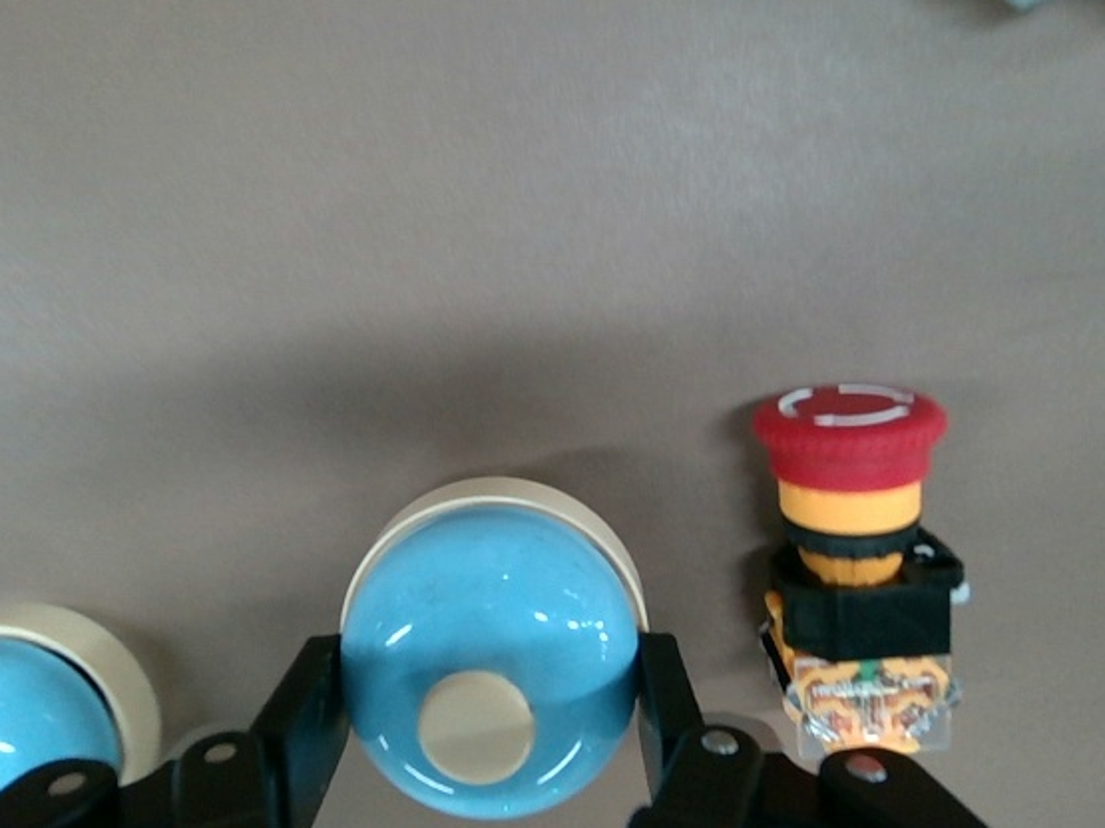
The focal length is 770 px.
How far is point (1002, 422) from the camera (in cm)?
17.9
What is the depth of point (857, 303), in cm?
17.7
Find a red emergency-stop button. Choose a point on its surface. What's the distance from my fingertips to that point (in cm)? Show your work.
Where the fingertips would meet: at (489, 669), depth ≈ 16.4 cm
Red emergency-stop button: at (843, 436), depth ≈ 15.2 cm
Ahead = object depth − fingertip depth = 15.2 − 16.4 = -1.2 cm
Right of the fingertips ≈ 7.1 cm
Down from the fingertips ≈ -5.0 cm
Total distance = √(ahead² + right² + down²) = √((-1.2)² + 7.1² + (-5.0)²) = 8.8 cm
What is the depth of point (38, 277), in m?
0.186
